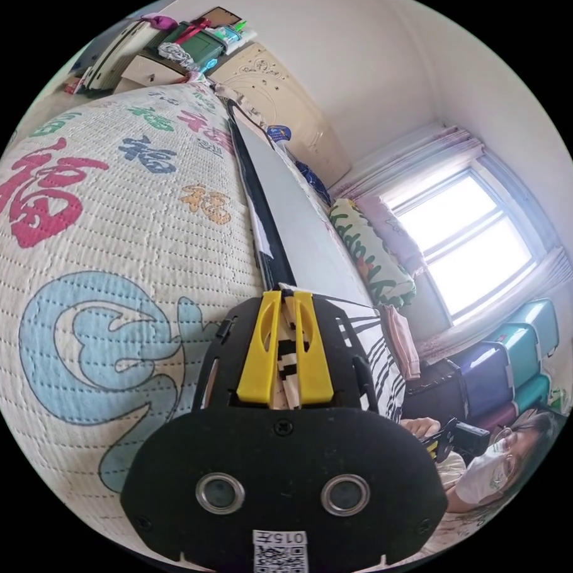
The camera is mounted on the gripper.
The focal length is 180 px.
Say which is nearer to the lens: pixel column 325, row 142 or pixel column 272, row 157.

pixel column 272, row 157

Checking: how far is pixel column 161, row 355 from my camera right now (m)? Number only.

0.094

Looking at this photo, what's the depth of pixel column 161, row 239 (m)? Number only.

0.130

how far away is pixel column 248, row 254 from the camera in this shot
Measure in m. Number only.

0.223

Between pixel column 305, row 298 and pixel column 305, row 221, what's the distance (m)? Number only.

0.465

dist pixel column 272, row 157 to pixel column 325, row 142 (m)? Number only.

1.755

nearer the camera? pixel column 305, row 221 or pixel column 305, row 298

pixel column 305, row 298

